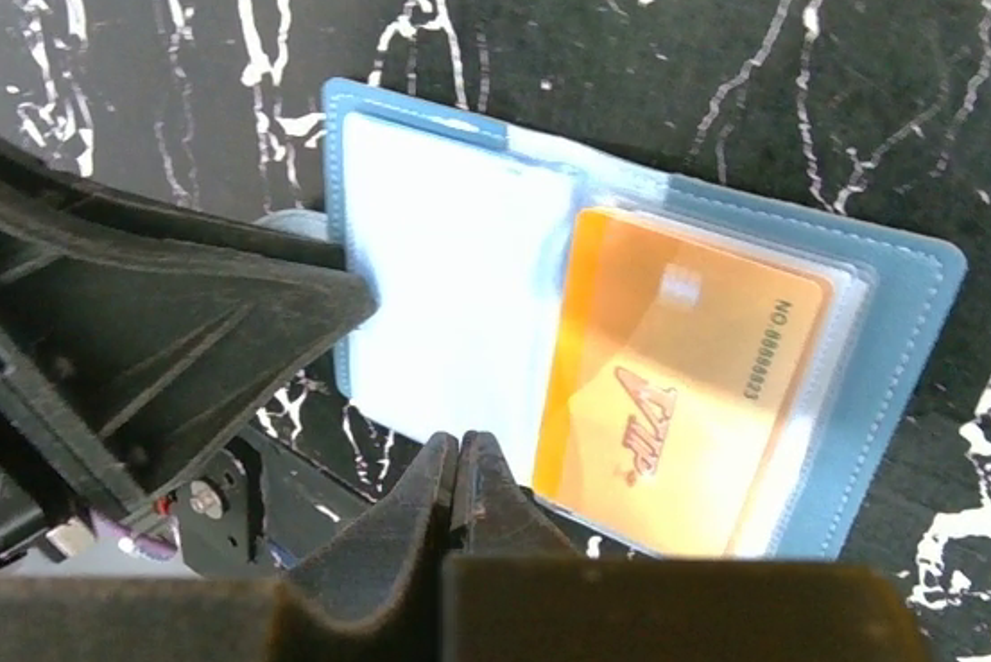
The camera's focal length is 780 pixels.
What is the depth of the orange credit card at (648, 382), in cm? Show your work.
Actual span ≈ 5.6 cm
Edge pixels: (556, 349), (780, 429)
Span in pixels = √((780 - 556)² + (429 - 349)²) = 238 px
Depth = focal length · actual span / span in pixels = 780 · 5.6 / 238 = 18.4 cm
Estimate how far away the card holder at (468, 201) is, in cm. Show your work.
Actual span ≈ 13.9 cm
Edge pixels: (367, 280), (896, 424)
Span in pixels = √((896 - 367)² + (424 - 280)²) = 548 px
Depth = focal length · actual span / span in pixels = 780 · 13.9 / 548 = 19.8 cm
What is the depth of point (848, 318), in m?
0.157
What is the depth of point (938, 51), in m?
0.134
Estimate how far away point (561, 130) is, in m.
0.180
